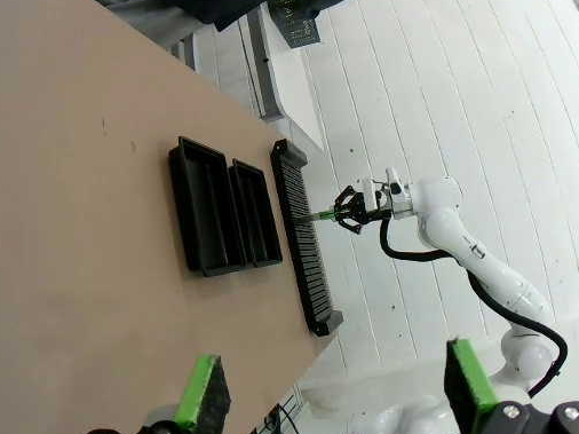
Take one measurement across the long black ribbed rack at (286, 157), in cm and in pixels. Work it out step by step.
Real size ≈ 47.1 cm
Edge pixels: (283, 140), (328, 334)
Apparent size = √((328 - 283)² + (334 - 140)²) = 199 px
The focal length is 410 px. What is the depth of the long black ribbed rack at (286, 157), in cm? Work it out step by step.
Depth = focal length · real size / apparent size = 410 · 47.1 / 199 = 97.0 cm
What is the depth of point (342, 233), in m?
2.146
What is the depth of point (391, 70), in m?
2.163
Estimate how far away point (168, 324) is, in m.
0.434
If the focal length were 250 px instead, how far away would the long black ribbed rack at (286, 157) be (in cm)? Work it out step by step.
Depth = focal length · real size / apparent size = 250 · 47.1 / 199 = 59.2 cm
